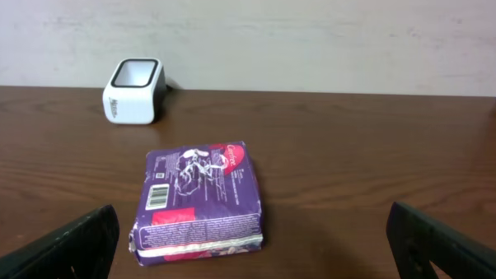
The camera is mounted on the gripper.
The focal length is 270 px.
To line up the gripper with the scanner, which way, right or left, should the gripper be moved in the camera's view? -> left
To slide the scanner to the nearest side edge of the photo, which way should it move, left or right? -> left
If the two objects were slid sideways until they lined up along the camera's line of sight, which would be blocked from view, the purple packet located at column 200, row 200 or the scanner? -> the scanner
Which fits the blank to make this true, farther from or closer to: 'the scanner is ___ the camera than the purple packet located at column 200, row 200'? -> farther from
